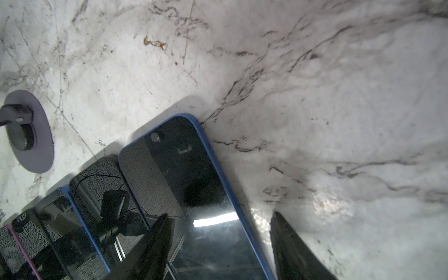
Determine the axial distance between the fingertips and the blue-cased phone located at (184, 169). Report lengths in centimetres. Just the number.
1.7
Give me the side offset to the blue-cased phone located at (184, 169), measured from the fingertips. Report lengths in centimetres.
left: 1.9
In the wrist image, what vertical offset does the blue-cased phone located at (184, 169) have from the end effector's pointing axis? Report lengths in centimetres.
up: 2.4
